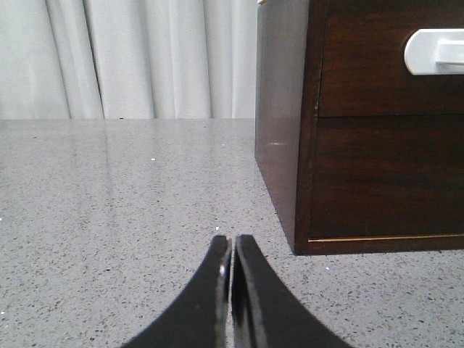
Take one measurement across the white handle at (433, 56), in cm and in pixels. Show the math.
True size ~ 2.9 cm
Opposite edges: (433, 29), (433, 75)
Size in the image = 75 - 29 = 46 px
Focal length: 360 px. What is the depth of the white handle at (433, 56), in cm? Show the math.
Distance = focal length * true size / size in the image = 360 * 2.9 / 46 = 22.7 cm
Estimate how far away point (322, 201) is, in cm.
27.9
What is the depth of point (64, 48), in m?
0.705
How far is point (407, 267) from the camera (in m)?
0.280
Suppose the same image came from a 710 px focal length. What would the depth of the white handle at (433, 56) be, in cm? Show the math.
Distance = focal length * true size / size in the image = 710 * 2.9 / 46 = 44.8 cm
